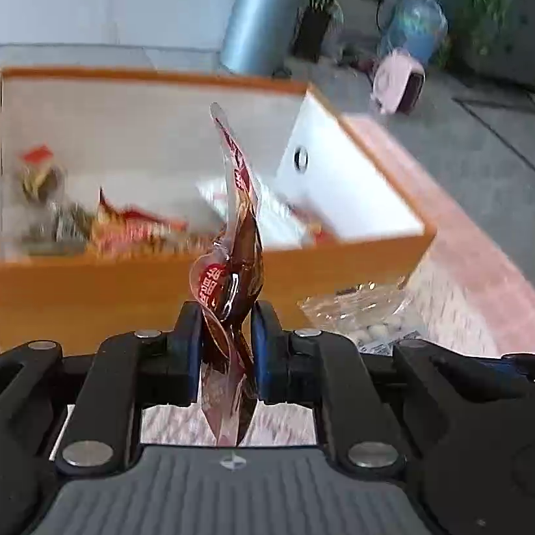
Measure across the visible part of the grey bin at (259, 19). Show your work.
Real size ≈ 23.7 cm
Edge pixels: (230, 15), (296, 26)
Apparent size = √((296 − 230)² + (26 − 15)²) = 67 px
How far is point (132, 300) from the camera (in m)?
0.25
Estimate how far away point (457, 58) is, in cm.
256.4
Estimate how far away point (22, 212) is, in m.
0.38
